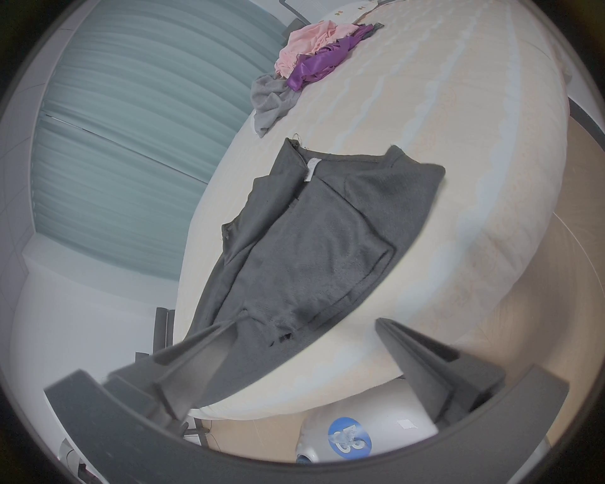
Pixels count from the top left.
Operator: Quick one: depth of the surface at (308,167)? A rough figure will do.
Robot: Approximately 19cm.
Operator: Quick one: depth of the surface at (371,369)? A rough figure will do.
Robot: Approximately 9cm.
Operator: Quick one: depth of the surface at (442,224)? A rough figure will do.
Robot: Approximately 8cm.
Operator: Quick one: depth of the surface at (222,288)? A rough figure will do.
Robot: Approximately 25cm.
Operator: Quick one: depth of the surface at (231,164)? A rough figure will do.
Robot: Approximately 61cm.
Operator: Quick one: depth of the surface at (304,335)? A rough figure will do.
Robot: Approximately 12cm.
